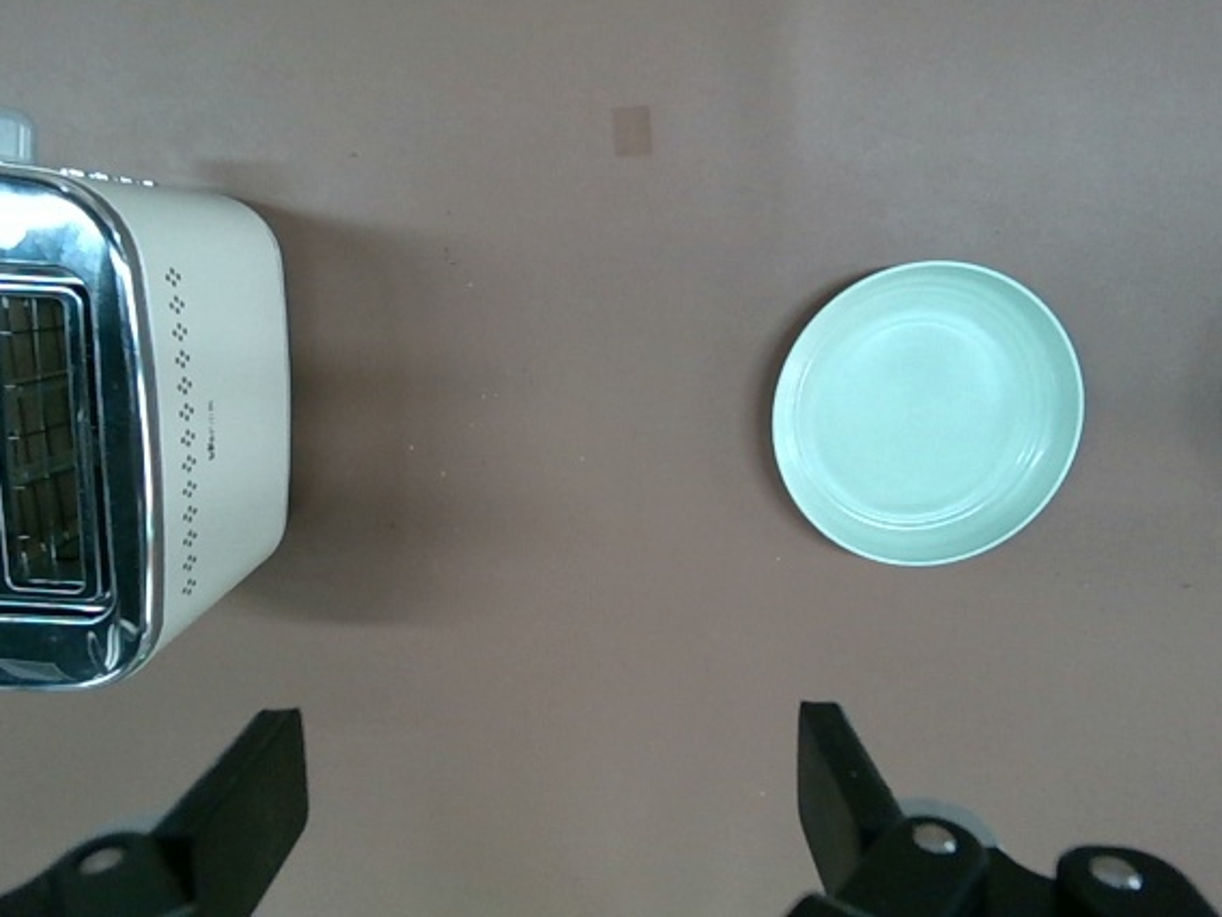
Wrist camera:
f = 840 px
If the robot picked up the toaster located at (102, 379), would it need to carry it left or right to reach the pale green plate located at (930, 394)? right
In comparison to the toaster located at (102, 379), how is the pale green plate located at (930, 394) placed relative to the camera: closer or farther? farther
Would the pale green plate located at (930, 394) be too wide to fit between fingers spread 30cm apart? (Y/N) N
